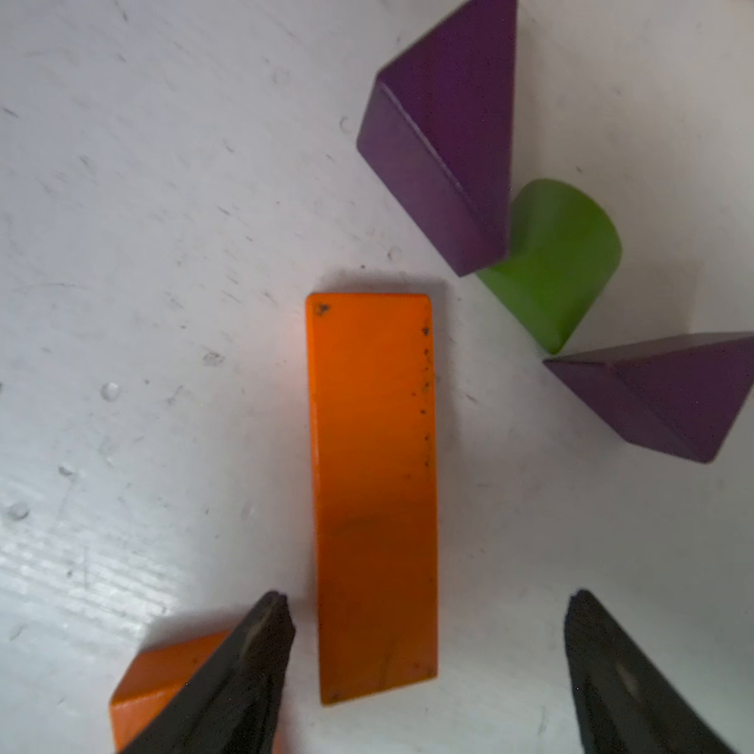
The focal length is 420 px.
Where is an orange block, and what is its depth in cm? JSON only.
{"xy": [374, 457], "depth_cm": 9.8}
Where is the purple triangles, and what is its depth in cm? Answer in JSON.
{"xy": [672, 391], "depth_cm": 10.6}
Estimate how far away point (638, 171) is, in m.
0.13
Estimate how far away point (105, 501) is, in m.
0.09
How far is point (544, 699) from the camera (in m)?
0.13
